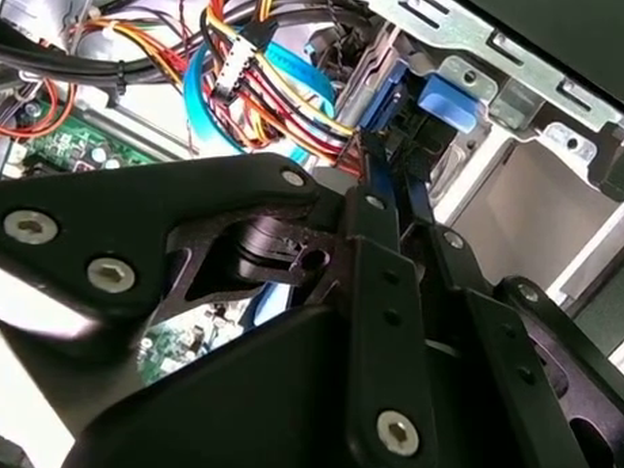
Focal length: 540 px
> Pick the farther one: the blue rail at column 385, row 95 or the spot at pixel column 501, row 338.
The blue rail at column 385, row 95.
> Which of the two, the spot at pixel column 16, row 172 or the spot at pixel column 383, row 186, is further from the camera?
The spot at pixel column 16, row 172.
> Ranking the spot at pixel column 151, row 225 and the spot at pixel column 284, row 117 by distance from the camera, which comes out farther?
The spot at pixel column 284, row 117.
